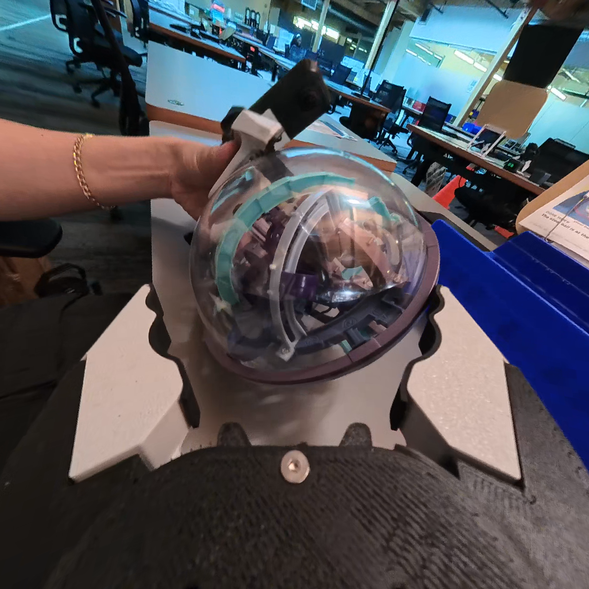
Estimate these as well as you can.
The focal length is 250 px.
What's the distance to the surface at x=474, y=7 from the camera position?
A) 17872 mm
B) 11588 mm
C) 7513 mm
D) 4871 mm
D

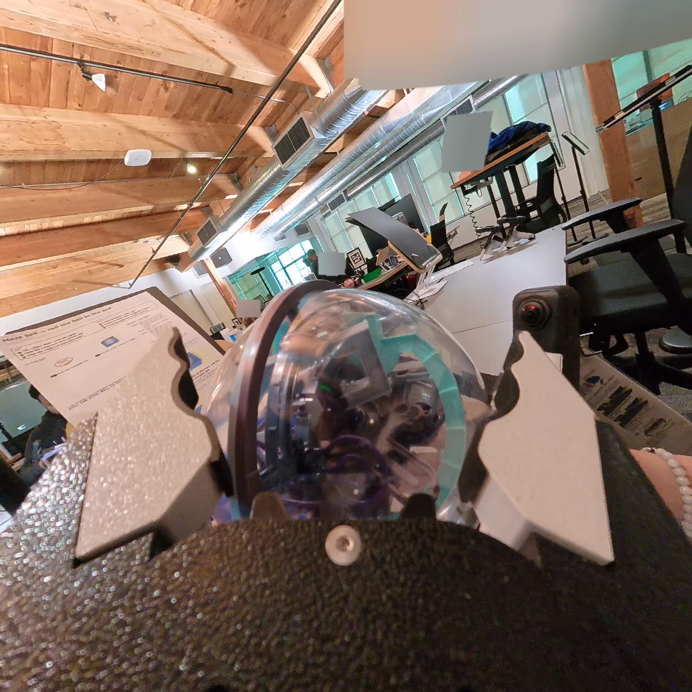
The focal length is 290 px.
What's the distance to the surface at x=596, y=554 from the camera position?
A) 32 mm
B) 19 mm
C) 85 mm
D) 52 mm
D

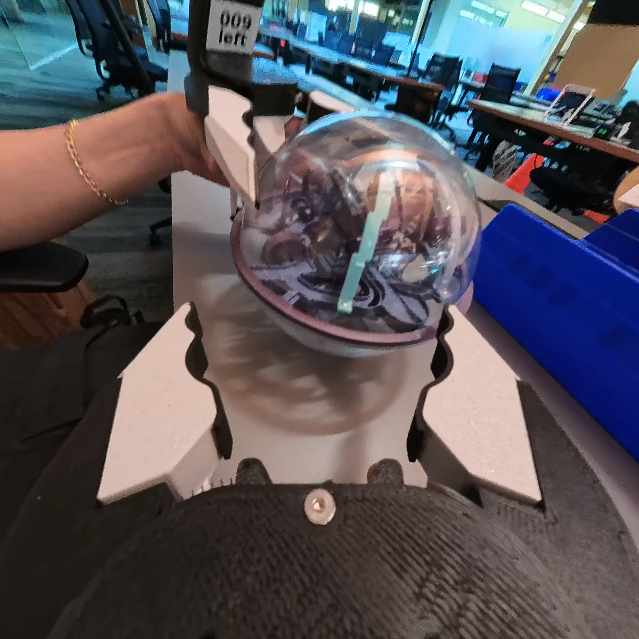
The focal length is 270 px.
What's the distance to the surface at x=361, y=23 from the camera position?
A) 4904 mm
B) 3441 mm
A

